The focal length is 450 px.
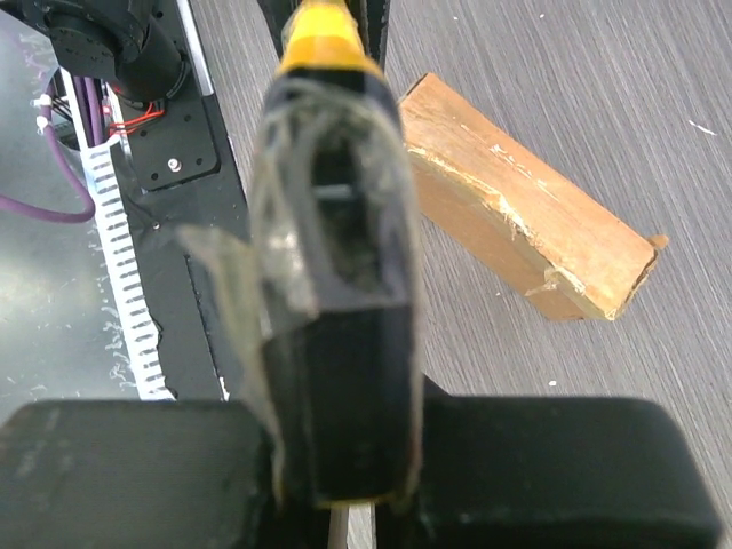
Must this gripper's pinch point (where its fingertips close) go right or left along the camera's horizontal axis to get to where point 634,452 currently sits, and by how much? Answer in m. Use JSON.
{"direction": "right", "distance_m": 0.022}

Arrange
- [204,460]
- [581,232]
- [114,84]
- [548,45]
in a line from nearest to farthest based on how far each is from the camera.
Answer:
[204,460] < [581,232] < [114,84] < [548,45]

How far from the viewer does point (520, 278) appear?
31.7cm

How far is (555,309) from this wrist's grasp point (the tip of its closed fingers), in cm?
21.3

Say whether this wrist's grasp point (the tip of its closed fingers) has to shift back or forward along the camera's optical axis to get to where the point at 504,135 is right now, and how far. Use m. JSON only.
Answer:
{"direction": "forward", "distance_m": 0.124}

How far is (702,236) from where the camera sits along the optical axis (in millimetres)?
352

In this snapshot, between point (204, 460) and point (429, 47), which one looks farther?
point (429, 47)

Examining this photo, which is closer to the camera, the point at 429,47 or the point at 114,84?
the point at 114,84

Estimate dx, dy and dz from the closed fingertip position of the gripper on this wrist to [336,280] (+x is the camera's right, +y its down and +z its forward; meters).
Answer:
(-0.001, -0.017, -0.100)

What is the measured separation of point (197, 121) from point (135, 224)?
0.332 feet

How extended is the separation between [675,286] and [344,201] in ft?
1.267

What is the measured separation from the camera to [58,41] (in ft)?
0.902

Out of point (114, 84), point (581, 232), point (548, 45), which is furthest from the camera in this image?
point (548, 45)

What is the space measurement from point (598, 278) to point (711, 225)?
0.173 metres

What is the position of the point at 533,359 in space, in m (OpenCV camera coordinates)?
(0.130, 0.067, 0.350)

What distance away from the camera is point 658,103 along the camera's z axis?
0.365 metres

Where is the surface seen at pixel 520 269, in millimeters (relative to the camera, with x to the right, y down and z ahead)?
(103, -3, 301)

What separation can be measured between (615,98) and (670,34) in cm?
7.2

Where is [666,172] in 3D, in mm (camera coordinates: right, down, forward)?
(241, -82, 358)

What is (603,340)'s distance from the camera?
348mm

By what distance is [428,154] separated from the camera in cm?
27.0

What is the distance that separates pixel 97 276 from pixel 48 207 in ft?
0.253

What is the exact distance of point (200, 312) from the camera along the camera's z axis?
367mm

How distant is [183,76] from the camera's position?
37.2cm

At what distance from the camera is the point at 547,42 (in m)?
0.375

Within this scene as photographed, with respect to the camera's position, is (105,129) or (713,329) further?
(105,129)

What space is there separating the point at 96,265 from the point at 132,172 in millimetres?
85
